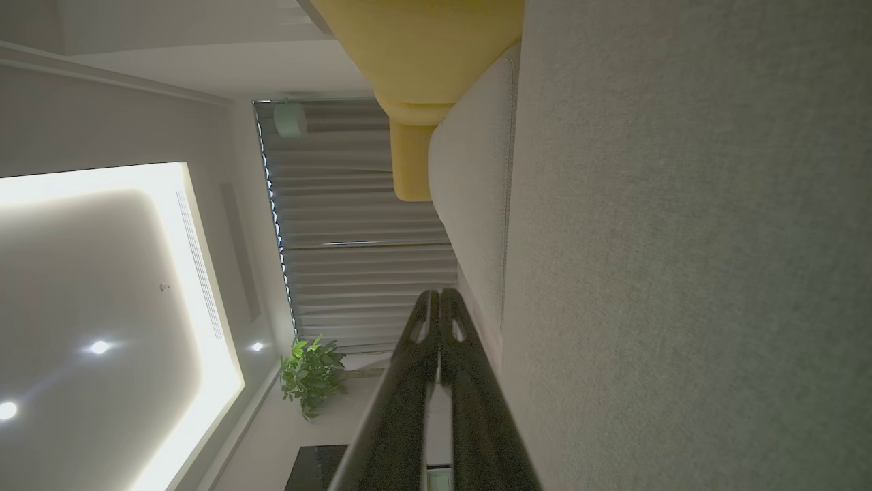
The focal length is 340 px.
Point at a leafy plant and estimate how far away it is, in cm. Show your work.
Location: (310, 376)
Edges: (281, 379), (342, 377)
Size in the image = √((342 - 281)² + (379 - 377)²) = 61 px
Physical size ≈ 61.3 cm
Depth = focal length · physical size / size in the image = 340 · 61.3 / 61 = 341.7 cm
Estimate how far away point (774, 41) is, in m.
0.10
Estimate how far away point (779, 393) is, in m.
0.11
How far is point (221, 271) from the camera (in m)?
3.24
